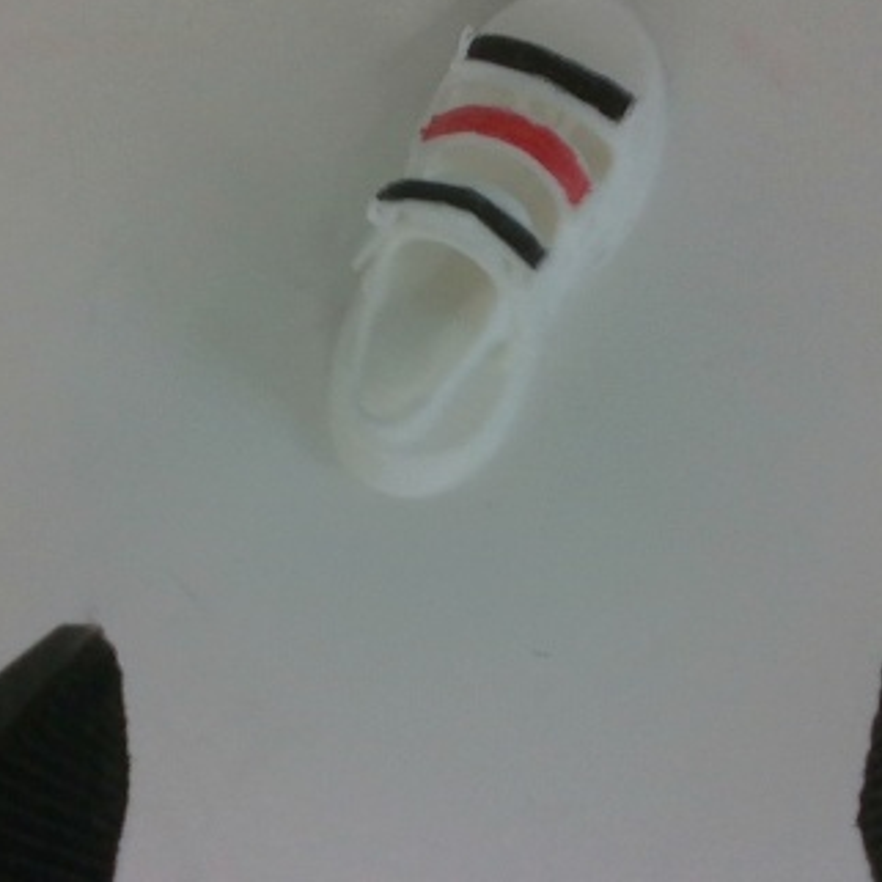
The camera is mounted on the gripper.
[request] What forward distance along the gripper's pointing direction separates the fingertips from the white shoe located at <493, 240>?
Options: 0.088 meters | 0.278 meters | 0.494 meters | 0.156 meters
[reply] 0.156 meters
